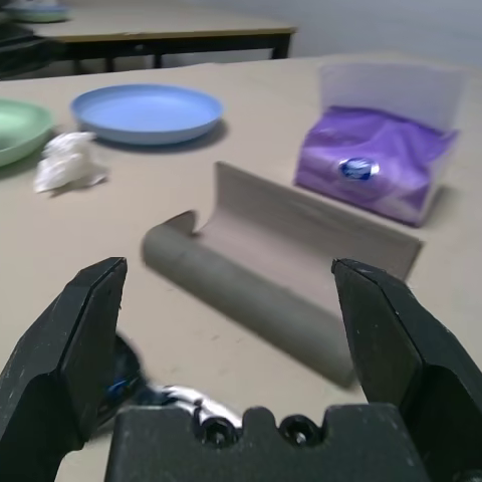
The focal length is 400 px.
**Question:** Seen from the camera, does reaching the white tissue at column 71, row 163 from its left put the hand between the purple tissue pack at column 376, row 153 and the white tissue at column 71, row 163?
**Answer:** no

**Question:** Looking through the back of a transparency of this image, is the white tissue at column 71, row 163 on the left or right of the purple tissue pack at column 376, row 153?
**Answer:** right

